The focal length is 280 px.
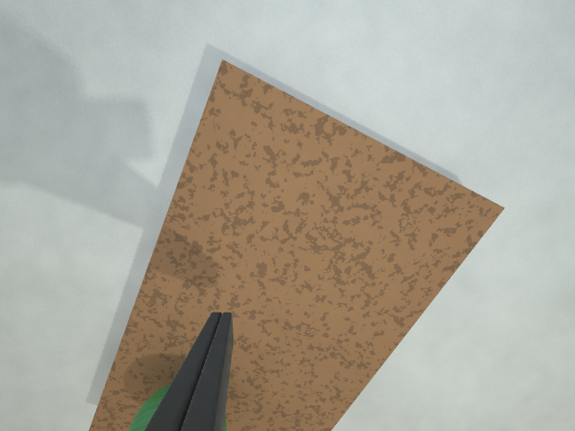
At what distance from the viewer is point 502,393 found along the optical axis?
178 mm

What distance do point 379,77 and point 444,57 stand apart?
1.04 inches

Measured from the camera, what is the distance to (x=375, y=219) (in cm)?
10.9

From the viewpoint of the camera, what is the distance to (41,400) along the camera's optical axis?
0.174 m

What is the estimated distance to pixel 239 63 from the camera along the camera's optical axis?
112mm

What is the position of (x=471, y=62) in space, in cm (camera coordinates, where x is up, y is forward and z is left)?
(6.2, 11.4, -7.4)

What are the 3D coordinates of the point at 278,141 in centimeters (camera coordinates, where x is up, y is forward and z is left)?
(2.6, 9.9, 0.3)

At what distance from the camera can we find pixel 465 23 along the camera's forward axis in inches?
4.29

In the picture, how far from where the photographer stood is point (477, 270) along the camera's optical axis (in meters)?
0.147

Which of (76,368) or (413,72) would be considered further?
(76,368)

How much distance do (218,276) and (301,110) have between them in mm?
72

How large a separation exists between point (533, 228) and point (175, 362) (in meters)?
0.185

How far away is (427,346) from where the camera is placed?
16.4 centimetres

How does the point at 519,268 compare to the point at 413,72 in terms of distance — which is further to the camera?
the point at 519,268

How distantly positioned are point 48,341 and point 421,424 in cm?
23.5

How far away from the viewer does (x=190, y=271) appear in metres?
0.116

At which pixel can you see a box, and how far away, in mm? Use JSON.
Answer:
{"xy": [289, 260], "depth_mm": 115}
